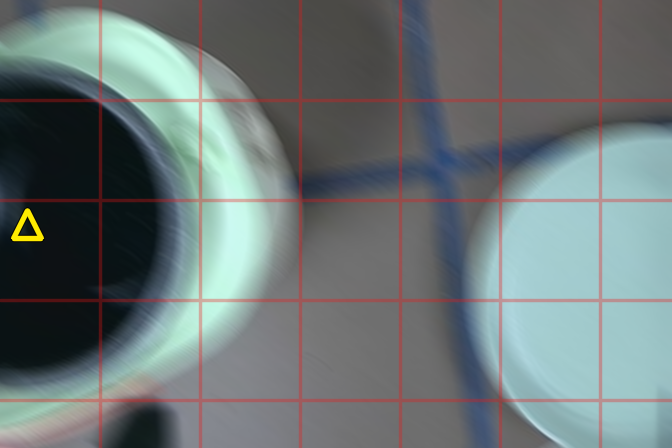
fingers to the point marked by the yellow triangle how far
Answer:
roughly 35.7 cm
